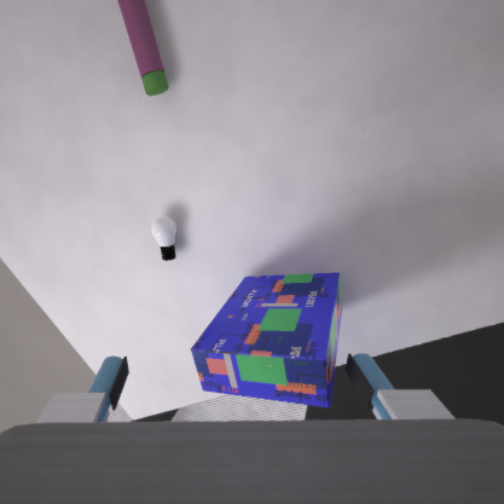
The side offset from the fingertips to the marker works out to 5.3 centimetres left.
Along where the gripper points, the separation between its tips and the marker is 10.8 centimetres.
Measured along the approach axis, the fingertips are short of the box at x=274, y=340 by 0.9 centimetres.
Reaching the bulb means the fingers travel 4.9 centimetres left, 3.4 centimetres up and 11.0 centimetres forward.
